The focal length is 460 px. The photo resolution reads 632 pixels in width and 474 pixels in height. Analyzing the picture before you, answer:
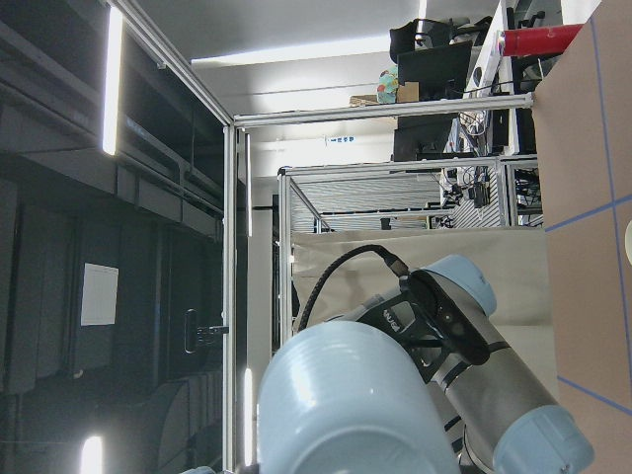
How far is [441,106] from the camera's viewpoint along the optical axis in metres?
1.342

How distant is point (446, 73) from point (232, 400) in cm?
167.8

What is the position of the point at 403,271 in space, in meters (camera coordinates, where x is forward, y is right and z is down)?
(0.387, 0.073, 0.030)

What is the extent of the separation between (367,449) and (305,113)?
133.8 cm

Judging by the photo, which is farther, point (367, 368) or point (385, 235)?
point (385, 235)

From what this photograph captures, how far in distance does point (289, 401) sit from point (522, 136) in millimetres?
1986

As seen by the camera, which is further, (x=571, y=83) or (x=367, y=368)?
(x=571, y=83)

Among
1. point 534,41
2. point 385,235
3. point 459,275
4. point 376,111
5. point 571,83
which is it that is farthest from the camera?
point 385,235

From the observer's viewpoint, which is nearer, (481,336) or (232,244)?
(481,336)

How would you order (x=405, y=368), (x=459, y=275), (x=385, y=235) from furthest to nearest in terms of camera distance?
1. (x=385, y=235)
2. (x=459, y=275)
3. (x=405, y=368)

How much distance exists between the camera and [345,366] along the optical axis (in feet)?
0.580

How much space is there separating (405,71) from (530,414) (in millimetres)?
1957

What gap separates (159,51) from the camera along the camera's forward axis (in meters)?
0.992

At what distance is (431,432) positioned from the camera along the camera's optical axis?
7.55 inches

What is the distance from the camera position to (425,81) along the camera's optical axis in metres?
2.139

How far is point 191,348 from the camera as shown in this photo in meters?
1.320

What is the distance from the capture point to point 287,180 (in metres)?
2.069

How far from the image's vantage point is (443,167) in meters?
2.002

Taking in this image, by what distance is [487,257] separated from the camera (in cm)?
183.8

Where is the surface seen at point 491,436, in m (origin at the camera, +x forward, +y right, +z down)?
(0.373, 0.143, 0.165)

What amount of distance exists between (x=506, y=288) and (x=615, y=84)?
110.4 centimetres

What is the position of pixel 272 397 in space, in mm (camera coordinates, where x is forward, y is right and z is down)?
(208, -21, 74)

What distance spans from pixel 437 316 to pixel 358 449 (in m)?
0.239
